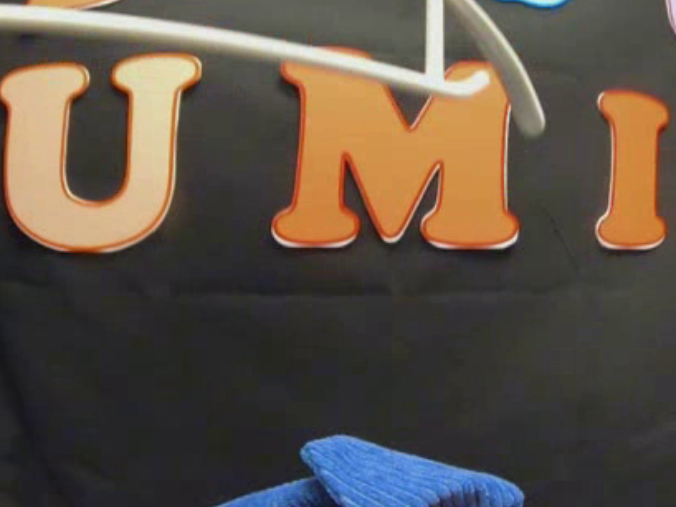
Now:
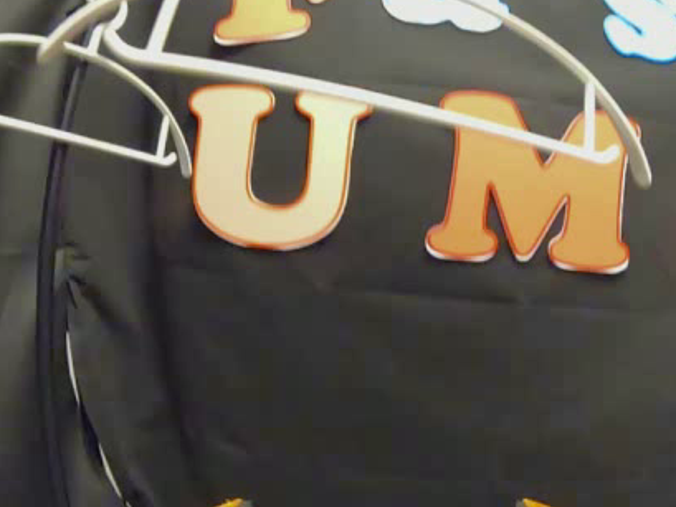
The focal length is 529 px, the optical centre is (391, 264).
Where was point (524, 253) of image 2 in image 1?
[392, 233]
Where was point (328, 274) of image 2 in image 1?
[164, 276]
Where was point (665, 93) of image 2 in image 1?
[551, 40]
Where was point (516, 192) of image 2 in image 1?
[377, 161]
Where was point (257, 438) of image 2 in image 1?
[118, 468]
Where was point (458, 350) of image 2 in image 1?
[325, 352]
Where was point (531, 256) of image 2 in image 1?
[401, 236]
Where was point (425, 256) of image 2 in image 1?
[275, 246]
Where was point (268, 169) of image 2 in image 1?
[85, 159]
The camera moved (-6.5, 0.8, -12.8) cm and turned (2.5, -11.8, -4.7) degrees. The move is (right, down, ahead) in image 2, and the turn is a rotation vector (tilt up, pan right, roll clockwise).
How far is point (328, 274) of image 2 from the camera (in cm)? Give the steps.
Same point in image 1: (164, 276)
Lens distortion: too large to triangulate
Depth ~ 85.1 cm
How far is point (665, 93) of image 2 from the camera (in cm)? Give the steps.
Same point in image 1: (551, 40)
Lens distortion: too large to triangulate
Depth ~ 86.2 cm
